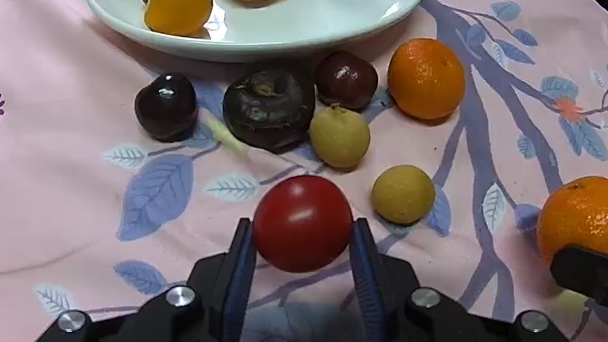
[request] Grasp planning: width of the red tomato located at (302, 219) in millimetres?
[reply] 32 millimetres.
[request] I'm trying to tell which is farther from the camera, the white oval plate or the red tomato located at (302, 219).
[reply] The white oval plate.
